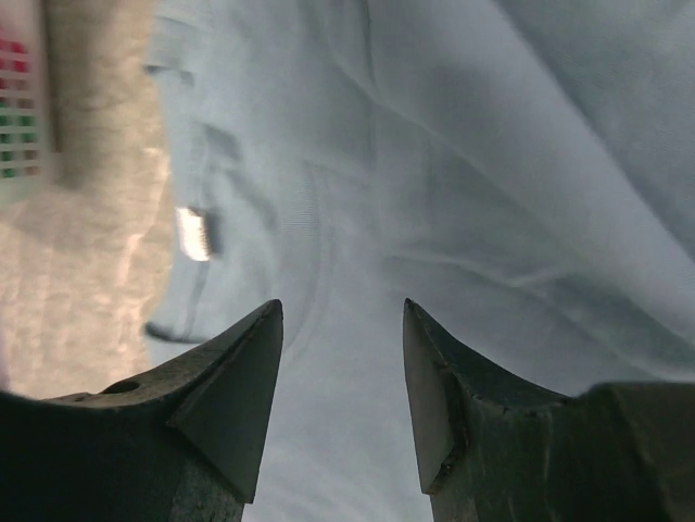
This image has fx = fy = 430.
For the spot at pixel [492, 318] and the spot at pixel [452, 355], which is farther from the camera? spot at pixel [492, 318]
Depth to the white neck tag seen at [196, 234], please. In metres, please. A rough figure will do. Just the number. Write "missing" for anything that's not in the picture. 0.22
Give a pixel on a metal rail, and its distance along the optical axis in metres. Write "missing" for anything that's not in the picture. missing
